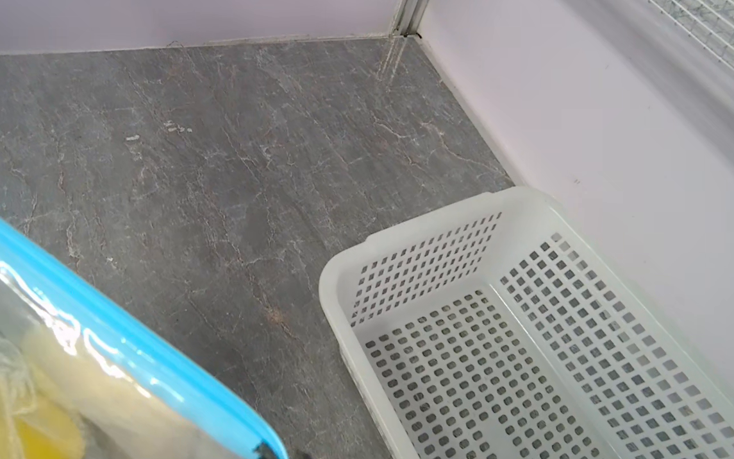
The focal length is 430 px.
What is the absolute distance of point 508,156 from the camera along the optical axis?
655 millimetres

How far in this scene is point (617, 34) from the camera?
0.54m

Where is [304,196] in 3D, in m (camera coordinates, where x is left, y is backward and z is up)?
(0.077, -0.507, 0.036)

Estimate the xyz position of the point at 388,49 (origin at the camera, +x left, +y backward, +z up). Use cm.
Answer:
(-2.8, -73.1, 27.6)

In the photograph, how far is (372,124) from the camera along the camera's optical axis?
61.6 centimetres

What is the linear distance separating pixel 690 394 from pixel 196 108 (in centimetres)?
56.2

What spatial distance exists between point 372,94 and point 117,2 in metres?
0.39

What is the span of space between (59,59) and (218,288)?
39.1cm

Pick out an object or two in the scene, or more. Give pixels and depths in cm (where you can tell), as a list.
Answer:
- food [52,449]
- white perforated plastic basket [339,275]: 33.7 cm

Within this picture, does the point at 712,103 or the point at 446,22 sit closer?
the point at 712,103

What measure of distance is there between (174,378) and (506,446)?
39.2 cm

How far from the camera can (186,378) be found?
86 millimetres

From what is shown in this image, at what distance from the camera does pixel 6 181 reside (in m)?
0.40

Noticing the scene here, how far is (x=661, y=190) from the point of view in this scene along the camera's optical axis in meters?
0.52

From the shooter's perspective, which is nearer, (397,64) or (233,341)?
(233,341)

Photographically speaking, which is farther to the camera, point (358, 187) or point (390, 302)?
point (358, 187)

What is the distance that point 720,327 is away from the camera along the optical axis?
0.49 m

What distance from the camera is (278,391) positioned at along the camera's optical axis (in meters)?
0.38
